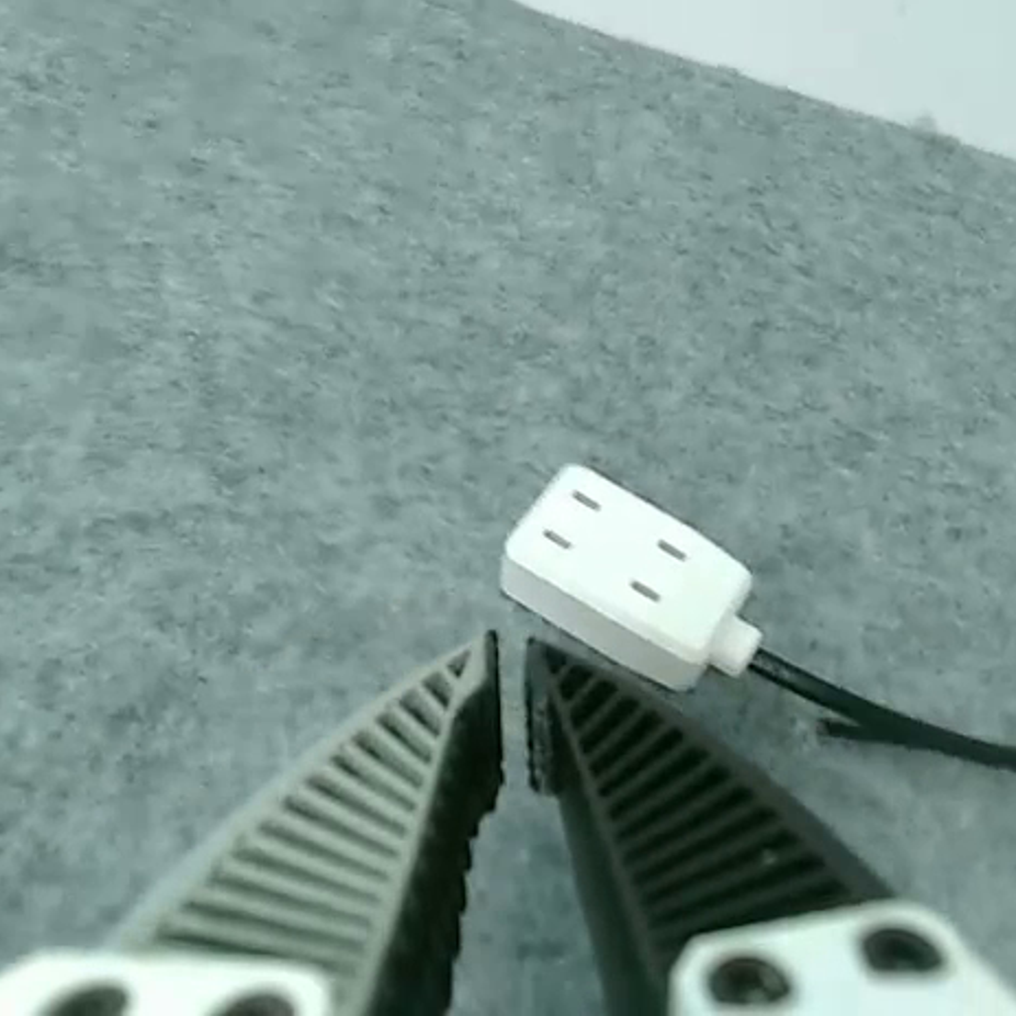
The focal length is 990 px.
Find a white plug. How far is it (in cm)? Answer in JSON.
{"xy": [644, 589], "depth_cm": 20.7}
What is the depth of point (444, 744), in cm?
10.3
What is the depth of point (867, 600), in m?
0.246
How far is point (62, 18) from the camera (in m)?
0.302
